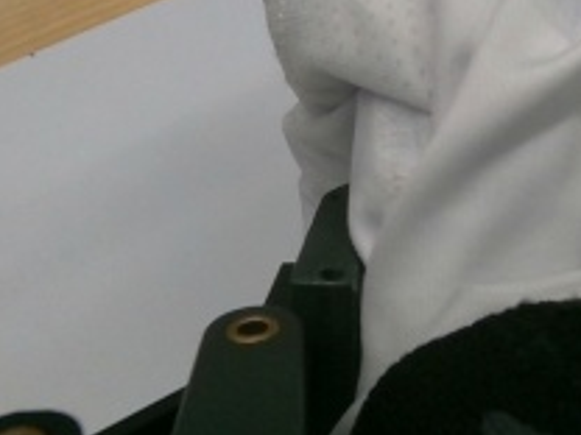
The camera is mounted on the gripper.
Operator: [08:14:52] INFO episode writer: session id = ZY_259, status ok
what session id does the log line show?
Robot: ZY_259
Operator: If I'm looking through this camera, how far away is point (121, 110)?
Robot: 252 mm.
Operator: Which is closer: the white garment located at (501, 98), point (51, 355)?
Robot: The white garment located at (501, 98).
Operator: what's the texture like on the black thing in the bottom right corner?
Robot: fuzzy, fabric-like
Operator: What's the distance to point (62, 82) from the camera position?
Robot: 264 mm.
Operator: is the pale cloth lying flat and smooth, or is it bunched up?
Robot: it's bunched up with loose folds.
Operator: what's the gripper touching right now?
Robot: some white fabric
